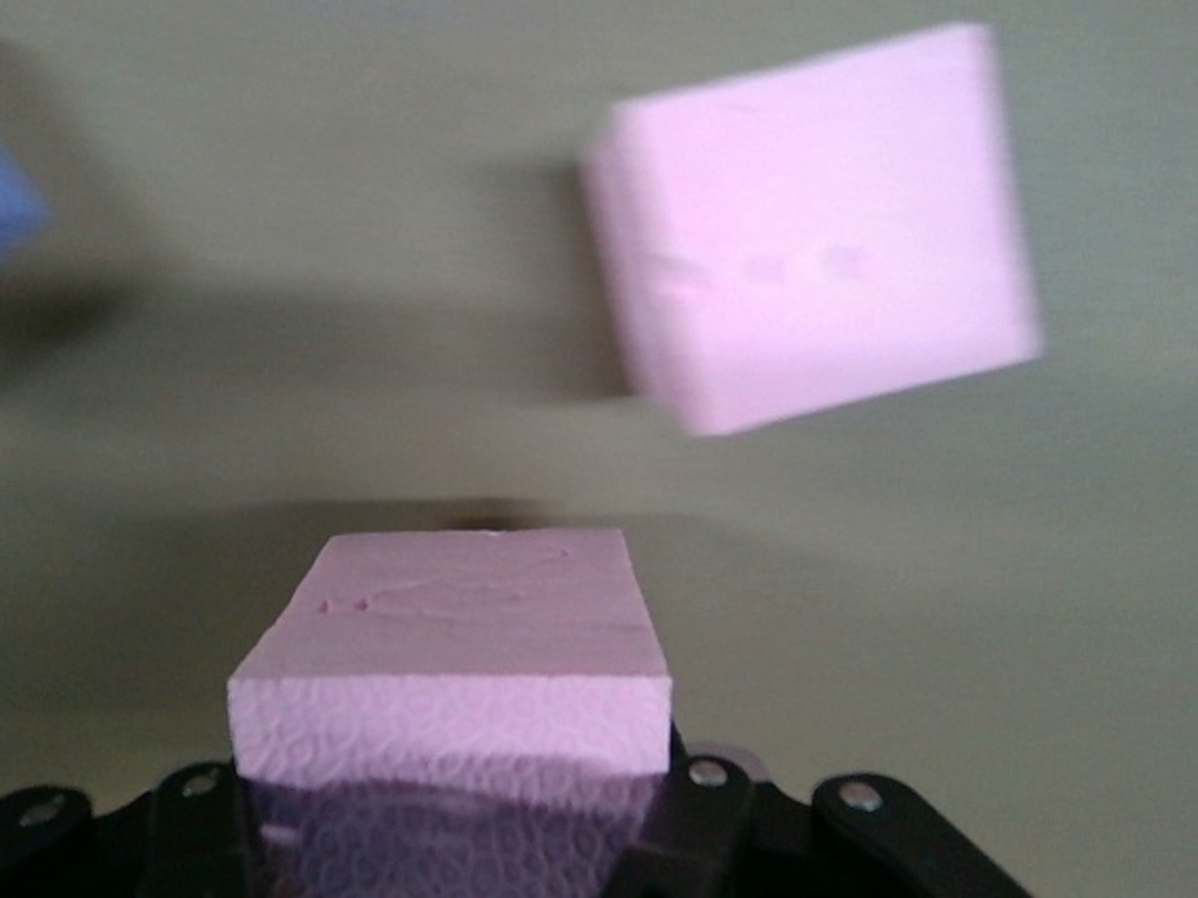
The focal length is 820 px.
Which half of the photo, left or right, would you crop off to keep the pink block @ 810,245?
left
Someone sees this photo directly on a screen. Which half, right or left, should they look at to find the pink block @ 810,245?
right
